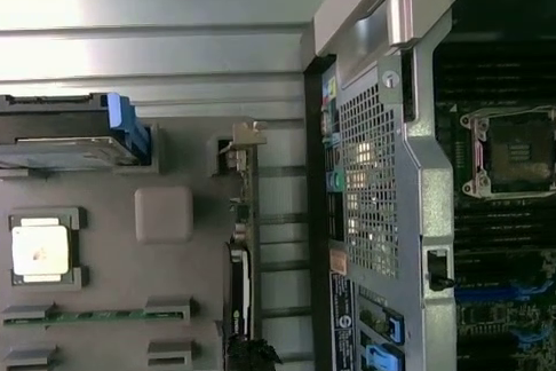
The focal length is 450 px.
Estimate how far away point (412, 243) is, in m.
0.225
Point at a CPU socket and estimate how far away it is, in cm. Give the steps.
Location: (518, 145)
Endpoints: (516, 108), (519, 197)
Span in pixels = √((519 - 516)² + (197 - 108)²) = 89 px
Real span ≈ 7.3 cm
Depth = focal length · real span / span in pixels = 450 · 7.3 / 89 = 36.9 cm
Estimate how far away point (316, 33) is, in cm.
32.1
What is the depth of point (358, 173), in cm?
29.7
